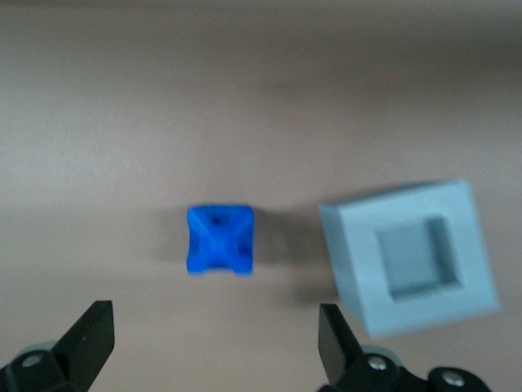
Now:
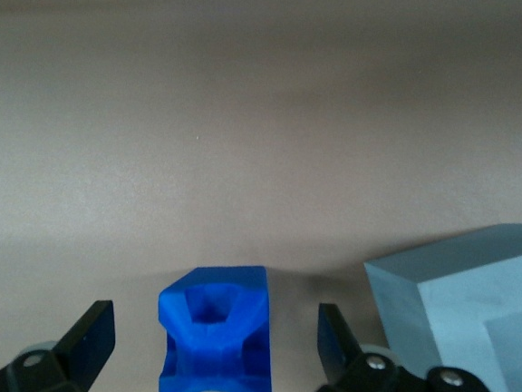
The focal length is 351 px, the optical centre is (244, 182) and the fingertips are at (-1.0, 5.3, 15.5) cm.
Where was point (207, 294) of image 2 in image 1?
[215, 213]
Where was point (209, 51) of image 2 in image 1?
[216, 46]
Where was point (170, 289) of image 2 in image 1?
[194, 206]
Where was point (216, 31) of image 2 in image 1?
[221, 31]
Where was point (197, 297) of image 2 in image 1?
[209, 213]
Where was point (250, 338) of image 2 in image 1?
[241, 234]
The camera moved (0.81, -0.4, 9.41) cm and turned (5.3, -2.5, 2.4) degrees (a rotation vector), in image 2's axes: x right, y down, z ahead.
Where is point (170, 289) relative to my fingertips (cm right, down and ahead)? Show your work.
Match in image 1: (194, 206)
Lens distortion: small
Without the rotation = (194, 206) rotated by (-5.3, 2.5, -2.4) degrees = (211, 240)
Shift in y = 240 − 289 = -49 px
Pixels from centre = 240 − 182 = 58 px
Depth = (focal length × move down − pixels from centre × move ahead) / shift = (351 × (-0.4) − 58 × 9.41) / (-49) = (-140.4 − 545.78) / (-49) = -686.18 / (-49) = 14.0 cm
Right of the camera = (x − centre x) × depth / focal length = (170 − 244) × 14.0 / 351 = -3.0 cm
Down from the camera = (y − centre y) × depth / focal length = (289 − 182) × 14.0 / 351 = 4.3 cm
Offset = (right, down, depth) − fingertips = (-3.0, 4.3, 14.0) − (-1.0, 5.3, 15.5) = (-2.0, -1.0, -1.5) cm
If I closed now, would that point be between the fingertips? maybe
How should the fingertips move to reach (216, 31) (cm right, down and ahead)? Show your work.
Match in image 1: (221, 31)
Lens distortion: small
Without the rotation = (221, 31) rotated by (-5.3, 2.5, -2.4) degrees = (231, 69)
Shift in y = 69 − 31 = 38 px
Pixels from centre = 69 − 182 = -113 px
Depth = (focal length × move down − pixels from centre × move ahead) / shift = (351 × (-0.4) − (-113) × 9.41) / 38 = (-140.4 − (-1063.33)) / 38 = 922.93 / 38 = 24.3 cm
Right of the camera = (x − centre x) × depth / focal length = (216 − 244) × 24.3 / 351 = -1.9 cm
Down from the camera = (y − centre y) × depth / focal length = (31 − 182) × 24.3 / 351 = -10.5 cm
Offset = (right, down, depth) − fingertips = (-1.9, -10.5, 24.3) − (-1.0, 5.3, 15.5) = (-0.9, -15.8, 8.8) cm
If I closed now, would that point be between the fingertips? no
